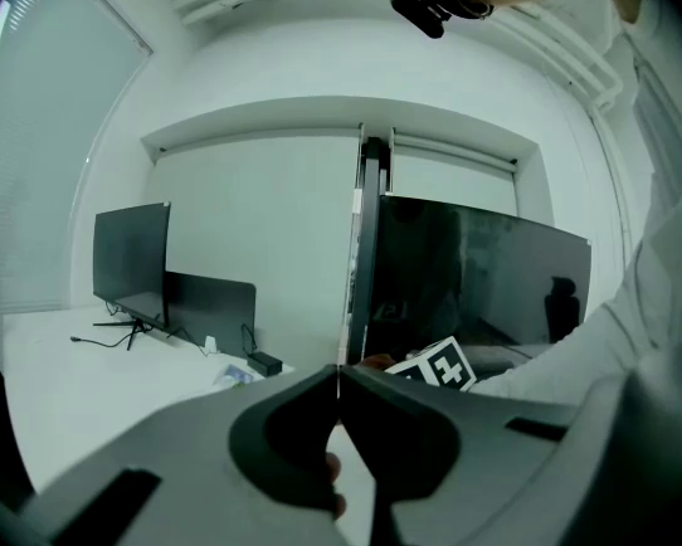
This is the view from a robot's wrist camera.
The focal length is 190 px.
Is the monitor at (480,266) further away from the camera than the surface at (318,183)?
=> nope
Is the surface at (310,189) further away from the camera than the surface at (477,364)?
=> yep
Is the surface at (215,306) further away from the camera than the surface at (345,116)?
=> nope
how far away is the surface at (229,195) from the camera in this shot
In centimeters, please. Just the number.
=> 76.0
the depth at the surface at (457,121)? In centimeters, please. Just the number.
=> 61.0
